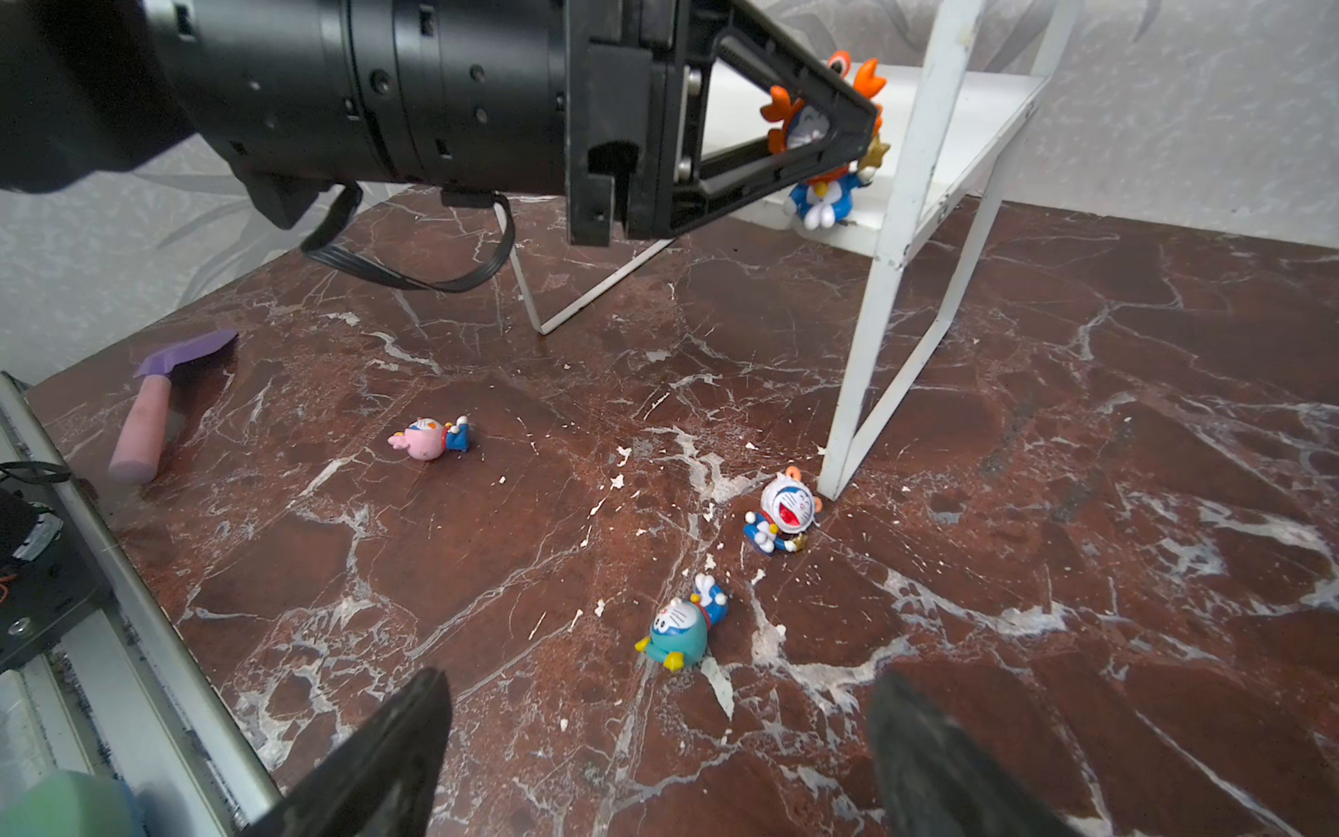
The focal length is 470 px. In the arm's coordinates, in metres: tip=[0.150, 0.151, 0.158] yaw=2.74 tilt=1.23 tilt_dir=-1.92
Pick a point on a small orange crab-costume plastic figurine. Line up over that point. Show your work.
Small orange crab-costume plastic figurine: pixel (820, 199)
Where the gripper would land: (694, 804)
Offset right in the picture: about 0.070 m
Offset up in the picture: about 0.156 m
Picture right, in the arm's axes = (cos(yaw), sin(yaw)) = (cos(2.74), sin(2.74)) = (-0.920, 0.391)
Picture up, in the arm's axes = (-sin(yaw), cos(yaw)) = (-0.391, -0.920)
Move = offset right * picture right + offset up * picture up = 0.070 * (-0.920, 0.391) + 0.156 * (-0.391, -0.920) = (-0.125, -0.116) m
Goal = tip + move = (0.150, 0.151) + (-0.125, -0.116) = (0.025, 0.035) m
Length of the move = sqrt((-0.125)^2 + (-0.116)^2) = 0.171 m
Lined up before the move (within 0.02 m)? 0.171 >= 0.02, so no
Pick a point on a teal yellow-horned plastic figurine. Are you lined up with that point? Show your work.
Teal yellow-horned plastic figurine: pixel (676, 643)
Where the gripper would land: (694, 804)
Offset right in the picture: about -0.004 m
Offset up in the picture: about 0.055 m
Picture right, in the arm's axes = (cos(yaw), sin(yaw)) = (cos(2.74), sin(2.74)) = (-0.920, 0.391)
Picture up, in the arm's axes = (-sin(yaw), cos(yaw)) = (-0.391, -0.920)
Move = offset right * picture right + offset up * picture up = -0.004 * (-0.920, 0.391) + 0.055 * (-0.391, -0.920) = (-0.018, -0.052) m
Goal = tip + move = (0.150, 0.151) + (-0.018, -0.052) = (0.132, 0.099) m
Length of the move = sqrt((-0.018)^2 + (-0.052)^2) = 0.055 m
Lined up (within 0.02 m)? 0.055 >= 0.02, so no
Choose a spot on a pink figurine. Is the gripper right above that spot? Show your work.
Pink figurine: pixel (429, 437)
Where the gripper would land: (694, 804)
Offset right in the picture: about -0.173 m
Offset up in the picture: about 0.196 m
Picture right, in the arm's axes = (cos(yaw), sin(yaw)) = (cos(2.74), sin(2.74)) = (-0.920, 0.391)
Picture up, in the arm's axes = (-sin(yaw), cos(yaw)) = (-0.391, -0.920)
Move = offset right * picture right + offset up * picture up = -0.173 * (-0.920, 0.391) + 0.196 * (-0.391, -0.920) = (0.083, -0.248) m
Goal = tip + move = (0.150, 0.151) + (0.083, -0.248) = (0.233, -0.097) m
Length of the move = sqrt(0.083^2 + (-0.248)^2) = 0.262 m
Lined up (within 0.02 m)? 0.262 >= 0.02, so no
